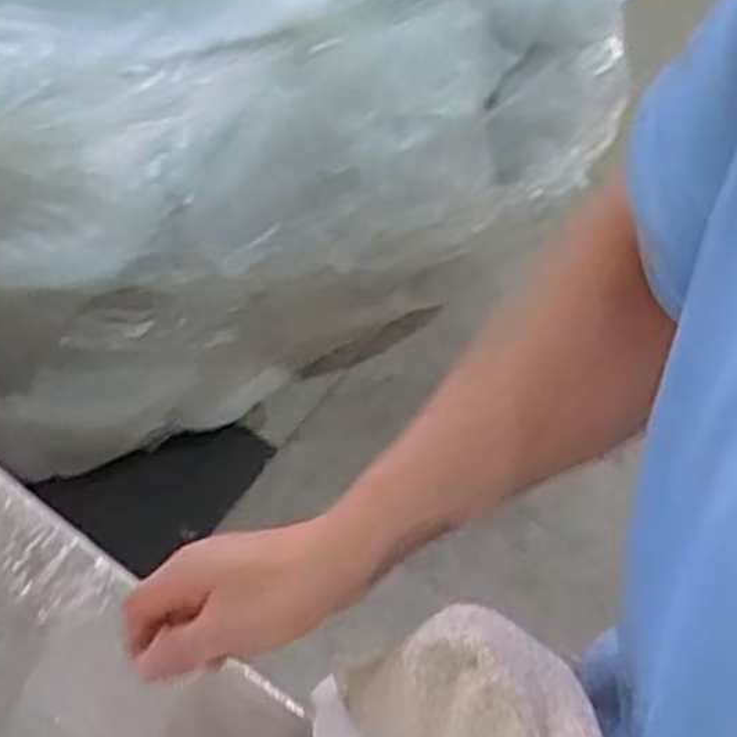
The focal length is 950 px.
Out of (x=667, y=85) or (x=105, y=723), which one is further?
(x=105, y=723)

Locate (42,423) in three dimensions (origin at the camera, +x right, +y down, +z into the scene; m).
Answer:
(-0.431, 0.072, 1.205)

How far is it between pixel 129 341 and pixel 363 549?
0.74 m

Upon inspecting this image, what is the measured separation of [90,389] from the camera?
118.5 cm

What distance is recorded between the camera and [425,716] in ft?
1.42

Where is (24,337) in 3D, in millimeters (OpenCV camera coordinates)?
(-417, -38, 1107)

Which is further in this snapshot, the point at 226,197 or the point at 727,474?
the point at 226,197

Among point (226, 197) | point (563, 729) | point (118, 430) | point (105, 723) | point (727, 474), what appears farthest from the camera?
point (118, 430)

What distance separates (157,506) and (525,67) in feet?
2.58

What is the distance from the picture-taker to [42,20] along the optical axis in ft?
4.01

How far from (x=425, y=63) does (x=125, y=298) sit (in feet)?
1.48

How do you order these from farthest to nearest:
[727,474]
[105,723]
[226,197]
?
[226,197]
[105,723]
[727,474]

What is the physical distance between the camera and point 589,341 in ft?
1.57

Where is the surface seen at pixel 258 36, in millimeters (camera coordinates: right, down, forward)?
(-133, -388, 1126)

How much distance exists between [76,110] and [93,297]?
0.697ft

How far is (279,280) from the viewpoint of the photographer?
1.18m

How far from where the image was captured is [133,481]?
138.0 cm

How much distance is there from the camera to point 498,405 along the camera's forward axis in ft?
1.60

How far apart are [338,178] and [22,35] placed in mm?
422

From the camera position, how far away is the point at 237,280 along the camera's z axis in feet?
3.79

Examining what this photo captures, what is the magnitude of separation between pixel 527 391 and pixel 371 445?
1054 millimetres

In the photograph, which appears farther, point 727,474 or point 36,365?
point 36,365

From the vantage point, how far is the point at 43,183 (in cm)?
104.9
